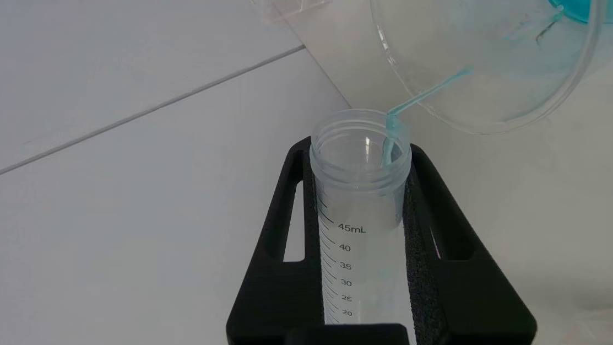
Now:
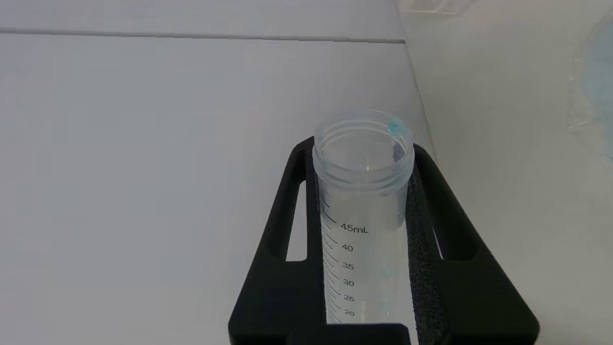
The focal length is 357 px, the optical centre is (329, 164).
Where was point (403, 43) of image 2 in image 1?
[304, 47]
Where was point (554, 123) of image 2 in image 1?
[457, 70]
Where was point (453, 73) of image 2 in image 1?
[355, 58]
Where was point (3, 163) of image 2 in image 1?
out of view
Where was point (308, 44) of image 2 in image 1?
[208, 92]
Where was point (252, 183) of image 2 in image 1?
[197, 254]
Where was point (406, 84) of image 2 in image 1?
[322, 86]
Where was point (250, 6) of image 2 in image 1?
[137, 81]
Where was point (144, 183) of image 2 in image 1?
[86, 303]
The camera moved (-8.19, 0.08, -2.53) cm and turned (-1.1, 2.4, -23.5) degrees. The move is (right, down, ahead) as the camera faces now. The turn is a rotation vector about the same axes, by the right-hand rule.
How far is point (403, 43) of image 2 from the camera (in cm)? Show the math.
In image 1: (304, 47)
Lens distortion: small
With the camera's turn undone = (304, 47) rotated by (1.1, -2.4, 23.5) degrees = (340, 36)
Parallax in x = 340 - 403 = -63 px
Pixels from centre = 340 - 329 = 11 px
Depth = (focal length × move right - pixels from centre × move ahead) / parallax = (357 × (-8.19) - 11 × (-2.53)) / (-63) = (-2923.83 - (-27.83)) / (-63) = -2896 / (-63) = 46.0 cm
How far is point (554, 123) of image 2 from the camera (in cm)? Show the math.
In image 1: (457, 70)
Lens distortion: small
With the camera's turn undone = (457, 70) rotated by (1.1, -2.4, 23.5) degrees = (469, 120)
Parallax in x = 469 - 554 = -85 px
Pixels from centre = 469 - 329 = 140 px
Depth = (focal length × move right - pixels from centre × move ahead) / parallax = (357 × (-8.19) - 140 × (-2.53)) / (-85) = (-2923.83 - (-354.2)) / (-85) = -2569.63 / (-85) = 30.2 cm
